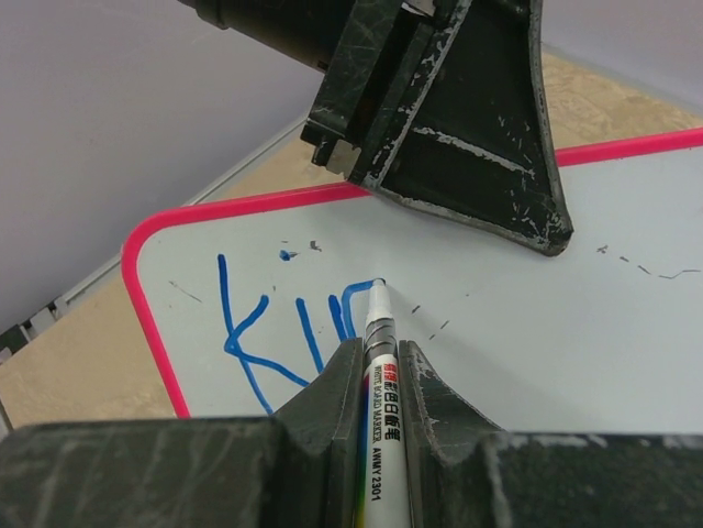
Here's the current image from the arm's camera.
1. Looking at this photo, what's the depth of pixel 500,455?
33 millimetres.
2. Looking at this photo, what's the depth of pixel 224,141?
613 millimetres.
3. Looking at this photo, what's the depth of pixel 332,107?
121 millimetres.
